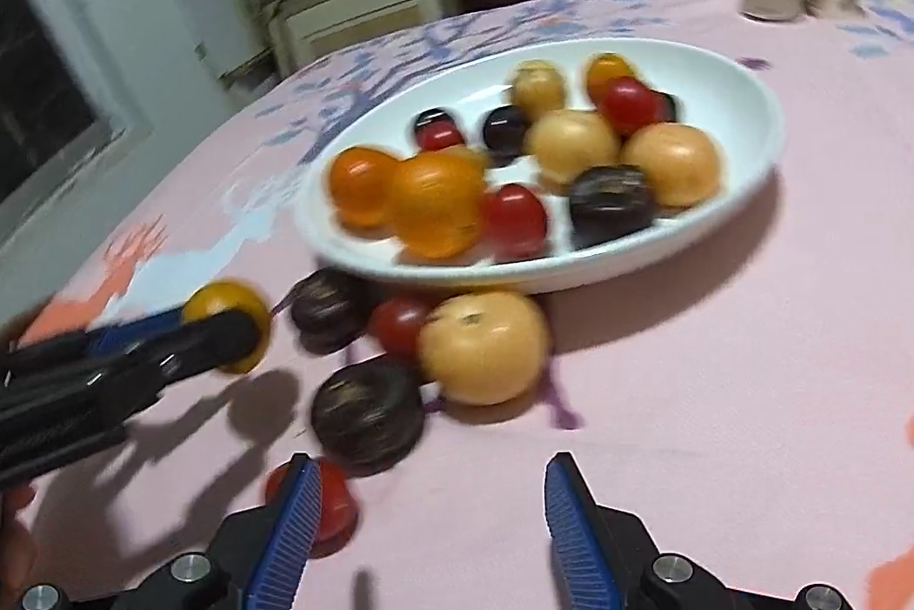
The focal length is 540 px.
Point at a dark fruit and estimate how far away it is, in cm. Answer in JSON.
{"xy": [366, 411], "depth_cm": 17.5}
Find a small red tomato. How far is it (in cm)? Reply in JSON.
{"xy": [516, 217], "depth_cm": 20.3}
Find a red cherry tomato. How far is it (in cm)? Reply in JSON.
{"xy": [395, 324], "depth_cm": 19.7}
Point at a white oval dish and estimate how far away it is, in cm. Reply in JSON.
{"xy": [723, 100], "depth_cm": 24.1}
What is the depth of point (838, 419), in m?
0.130
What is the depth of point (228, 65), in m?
1.451
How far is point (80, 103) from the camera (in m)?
1.168
